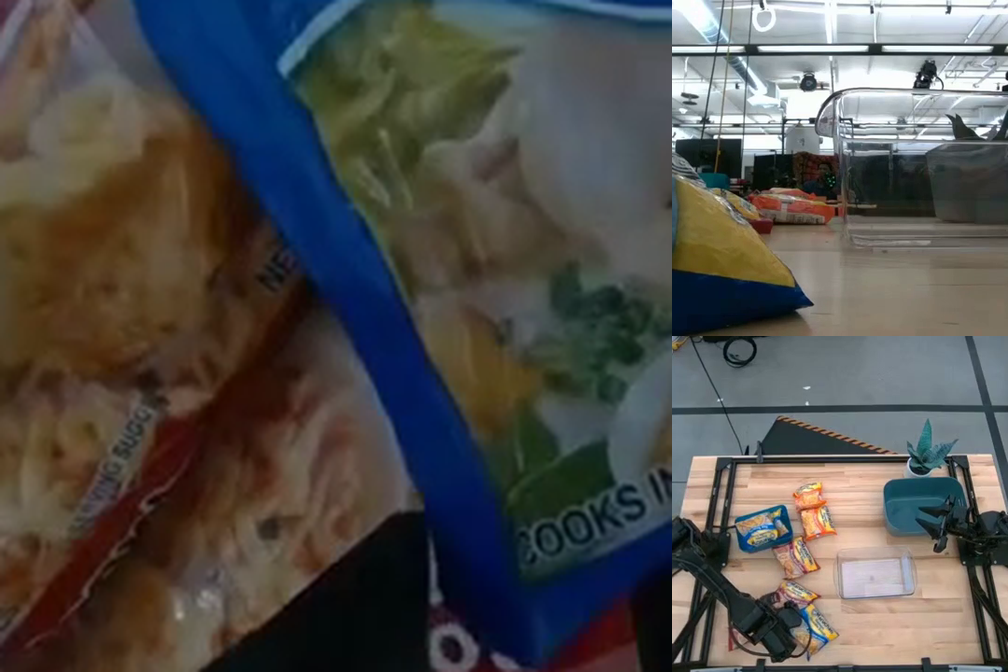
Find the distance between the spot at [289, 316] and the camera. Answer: The depth is 5.1 in.
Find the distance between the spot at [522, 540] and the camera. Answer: The depth is 3.5 in.
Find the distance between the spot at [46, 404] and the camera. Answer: The depth is 4.9 in.
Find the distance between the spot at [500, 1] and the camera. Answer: The depth is 3.6 in.
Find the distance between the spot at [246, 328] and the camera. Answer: The depth is 5.0 in.
